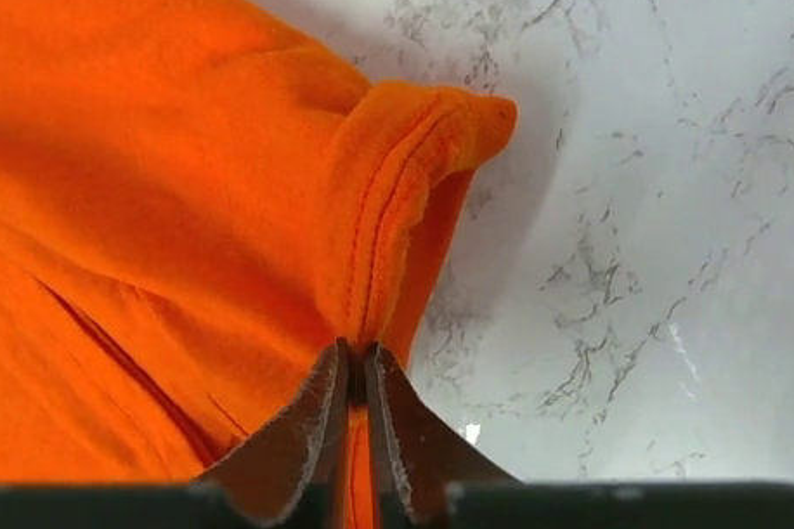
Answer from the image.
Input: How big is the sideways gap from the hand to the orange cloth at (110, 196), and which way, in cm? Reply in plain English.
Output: Lining my fingers up with the orange cloth takes a sideways move of 7.0 centimeters left.
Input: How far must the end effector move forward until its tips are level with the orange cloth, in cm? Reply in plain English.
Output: The forward distance from the fingertips along the gripper's axis to the orange cloth is 6.0 centimeters.
